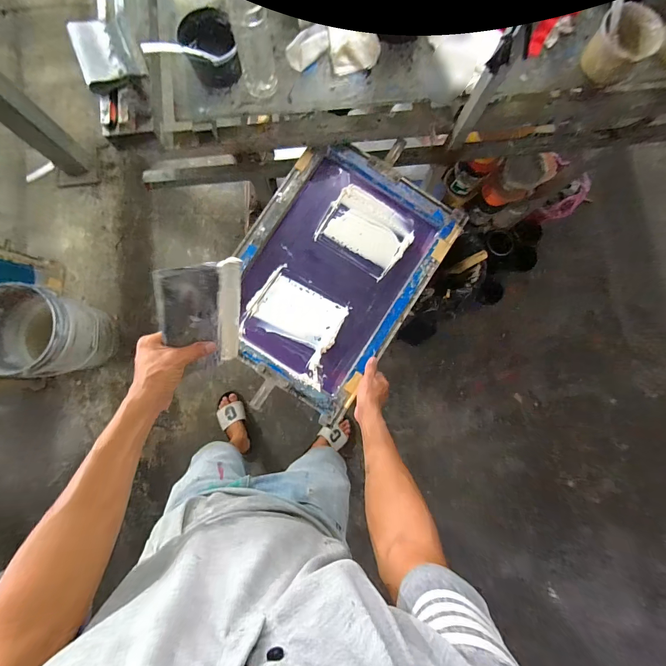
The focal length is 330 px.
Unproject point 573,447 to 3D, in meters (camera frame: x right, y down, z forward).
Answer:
(1.016, 0.481, 1.396)

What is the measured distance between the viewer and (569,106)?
0.719 meters

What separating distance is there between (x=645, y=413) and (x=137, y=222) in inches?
92.47

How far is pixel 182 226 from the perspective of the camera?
55.83 inches

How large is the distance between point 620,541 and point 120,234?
7.869 feet

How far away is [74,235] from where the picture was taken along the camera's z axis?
138.5cm

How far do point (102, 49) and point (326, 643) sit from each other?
90.7 cm

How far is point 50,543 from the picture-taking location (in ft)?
1.047

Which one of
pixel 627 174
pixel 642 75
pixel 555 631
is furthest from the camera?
pixel 627 174

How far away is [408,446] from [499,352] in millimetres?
555

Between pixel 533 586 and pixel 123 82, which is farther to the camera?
pixel 533 586

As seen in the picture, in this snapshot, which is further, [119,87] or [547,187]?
[547,187]

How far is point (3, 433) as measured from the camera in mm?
1233

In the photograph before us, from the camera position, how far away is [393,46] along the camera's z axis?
649 millimetres

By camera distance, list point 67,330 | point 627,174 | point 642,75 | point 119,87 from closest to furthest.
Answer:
point 119,87
point 642,75
point 67,330
point 627,174

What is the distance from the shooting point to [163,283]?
411mm

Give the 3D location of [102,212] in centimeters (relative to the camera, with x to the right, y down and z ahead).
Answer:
(-100.9, -52.7, 140.3)

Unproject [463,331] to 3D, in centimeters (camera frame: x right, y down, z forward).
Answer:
(54.6, -1.0, 137.2)

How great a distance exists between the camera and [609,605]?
123.0 centimetres

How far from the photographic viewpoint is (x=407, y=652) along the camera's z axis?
0.231 m

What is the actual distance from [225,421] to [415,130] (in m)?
1.140

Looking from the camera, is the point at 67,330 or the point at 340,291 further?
the point at 67,330

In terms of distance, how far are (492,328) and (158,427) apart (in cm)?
144.3
